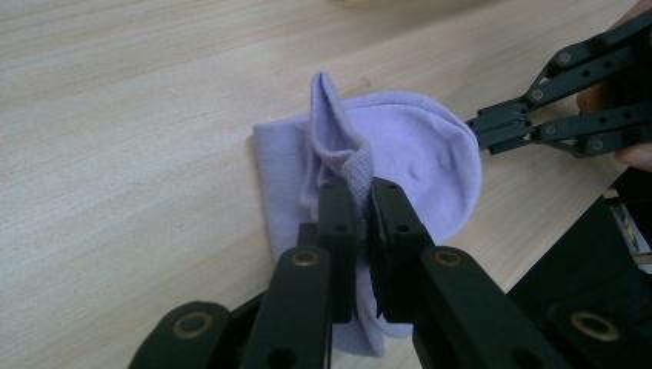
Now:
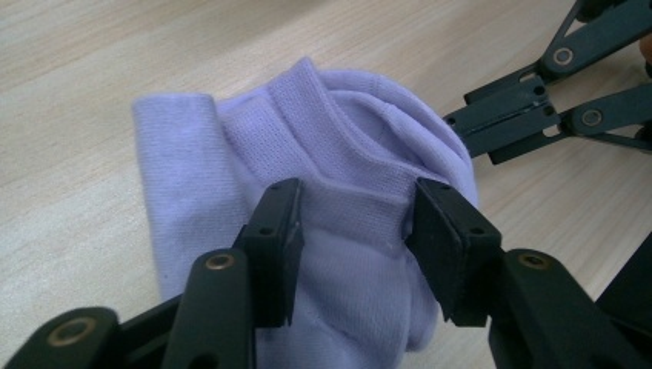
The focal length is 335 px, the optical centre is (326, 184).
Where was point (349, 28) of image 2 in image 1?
[404, 57]
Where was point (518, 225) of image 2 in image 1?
[497, 205]
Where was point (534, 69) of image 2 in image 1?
[520, 100]
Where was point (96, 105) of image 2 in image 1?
[253, 76]
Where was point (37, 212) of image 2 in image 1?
[215, 138]
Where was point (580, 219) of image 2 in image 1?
[534, 209]
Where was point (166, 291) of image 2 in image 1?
[298, 197]
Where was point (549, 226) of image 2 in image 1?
[516, 210]
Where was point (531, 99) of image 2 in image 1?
[519, 115]
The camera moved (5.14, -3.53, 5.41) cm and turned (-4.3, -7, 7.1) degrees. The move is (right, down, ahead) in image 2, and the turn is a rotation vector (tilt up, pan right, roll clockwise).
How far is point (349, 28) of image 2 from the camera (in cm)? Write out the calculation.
Match in image 1: (404, 57)
Lens distortion: small
Without the rotation = (404, 57) rotated by (4.3, 7, -7.1) degrees = (433, 10)
Shift in x = 433 − 349 = 84 px
Pixels from centre = 433 − 326 = 107 px
Depth = (focal length × move right − pixels from centre × move ahead) / shift = (335 × 5.14 − 107 × 5.41) / 84 = (1721.9 − 578.87) / 84 = 1143.03 / 84 = 13.6 cm
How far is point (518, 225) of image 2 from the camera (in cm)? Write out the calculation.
Match in image 1: (497, 205)
Lens distortion: small
Without the rotation = (497, 205) rotated by (4.3, 7, -7.1) degrees = (552, 155)
Shift in y = 155 − 225 = -70 px
Pixels from centre = 155 − 184 = -29 px
Depth = (focal length × move down − pixels from centre × move ahead) / shift = (335 × (-3.53) − (-29) × 5.41) / (-70) = (-1182.55 − (-156.89)) / (-70) = -1025.66 / (-70) = 14.7 cm
